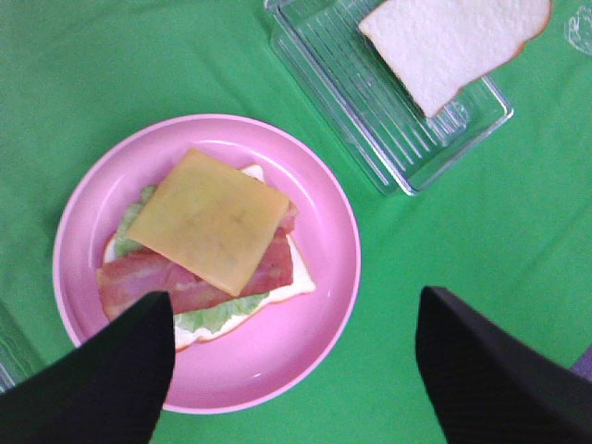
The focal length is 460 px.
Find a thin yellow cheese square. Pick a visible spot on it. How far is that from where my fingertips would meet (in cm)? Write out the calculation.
Where the fingertips would meet: pixel (294, 321), depth ~ 12.1 cm
Thin yellow cheese square: pixel (210, 217), depth ~ 32.0 cm
Forward = object depth - fingertip depth = 32.0 - 12.1 = 19.9 cm
Right of the fingertips ~ -5.9 cm
Down from the fingertips ~ -2.0 cm
Straight-line distance = sqrt(forward**2 + right**2 + down**2) = sqrt(19.9**2 + (-5.9)**2 + (-2.0)**2) = 20.9 cm
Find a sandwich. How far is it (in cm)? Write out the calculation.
Location: (206, 238)
Opposite edges: (99, 294), (291, 201)
Apparent size = sqrt((291 - 99)**2 + (294 - 201)**2) = 213 px
True size ~ 14.2 cm
Depth = focal length * true size / apparent size = 460 * 14.2 / 213 = 30.7 cm
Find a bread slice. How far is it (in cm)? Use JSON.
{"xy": [438, 45], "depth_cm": 39.0}
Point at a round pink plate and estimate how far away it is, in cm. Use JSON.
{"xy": [235, 372], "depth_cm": 32.6}
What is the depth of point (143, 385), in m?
0.098
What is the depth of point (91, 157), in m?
0.336
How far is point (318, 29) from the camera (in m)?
0.417
